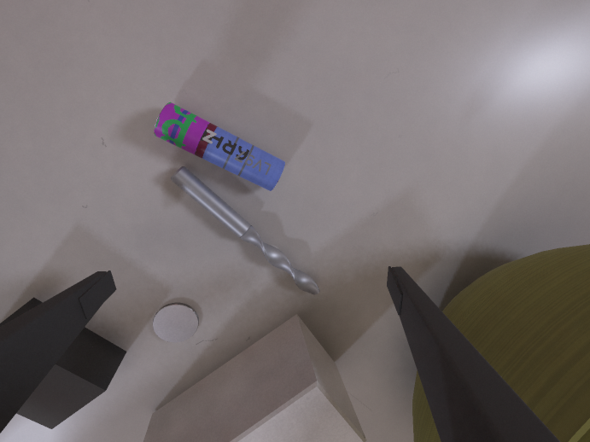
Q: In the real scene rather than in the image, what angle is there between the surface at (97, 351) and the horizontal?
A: 90 degrees
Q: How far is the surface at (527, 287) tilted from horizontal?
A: 73 degrees
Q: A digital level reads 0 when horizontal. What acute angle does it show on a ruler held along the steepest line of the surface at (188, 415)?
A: 90 degrees
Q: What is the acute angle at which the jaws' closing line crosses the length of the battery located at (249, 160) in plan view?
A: 29 degrees
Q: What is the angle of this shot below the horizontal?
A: 72 degrees
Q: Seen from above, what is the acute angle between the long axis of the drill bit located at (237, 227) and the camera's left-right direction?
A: 45 degrees
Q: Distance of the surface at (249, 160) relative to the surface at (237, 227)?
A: 0.030 metres
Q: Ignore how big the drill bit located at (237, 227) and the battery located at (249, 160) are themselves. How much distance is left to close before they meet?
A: 0.007 metres
